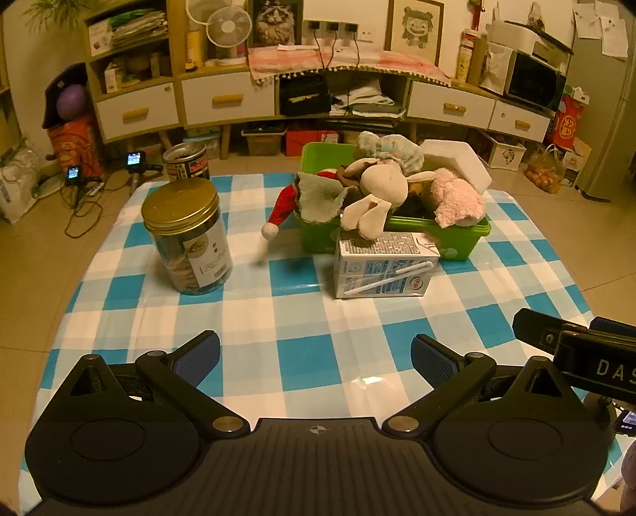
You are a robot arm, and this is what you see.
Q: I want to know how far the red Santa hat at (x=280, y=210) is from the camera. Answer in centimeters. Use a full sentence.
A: Relative to the camera, the red Santa hat at (x=280, y=210) sits at a depth of 31.2 centimeters.
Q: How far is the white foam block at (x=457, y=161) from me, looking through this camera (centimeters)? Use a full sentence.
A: The photo places the white foam block at (x=457, y=161) at a depth of 30.4 centimeters.
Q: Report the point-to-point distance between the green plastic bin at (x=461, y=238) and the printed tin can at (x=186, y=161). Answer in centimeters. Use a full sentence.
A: The real-world distance between the green plastic bin at (x=461, y=238) and the printed tin can at (x=186, y=161) is approximately 33.9 centimeters.
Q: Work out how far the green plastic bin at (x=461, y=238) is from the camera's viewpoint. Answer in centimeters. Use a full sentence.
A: The z-distance from the camera to the green plastic bin at (x=461, y=238) is 34.3 centimeters.
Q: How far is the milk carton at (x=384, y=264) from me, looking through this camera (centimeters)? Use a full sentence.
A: The estimated depth of the milk carton at (x=384, y=264) from the camera is 29.2 centimeters.
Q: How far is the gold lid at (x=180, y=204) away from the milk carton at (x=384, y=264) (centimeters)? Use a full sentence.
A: The straight-line distance between the gold lid at (x=180, y=204) and the milk carton at (x=384, y=264) is 20.9 centimeters.
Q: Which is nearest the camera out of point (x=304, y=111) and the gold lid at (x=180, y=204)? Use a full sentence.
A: Checking point (x=304, y=111) against the gold lid at (x=180, y=204), the one with less depth is the gold lid at (x=180, y=204).
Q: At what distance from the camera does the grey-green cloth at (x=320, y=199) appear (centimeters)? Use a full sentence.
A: The distance from the camera to the grey-green cloth at (x=320, y=199) is 29.4 centimeters.
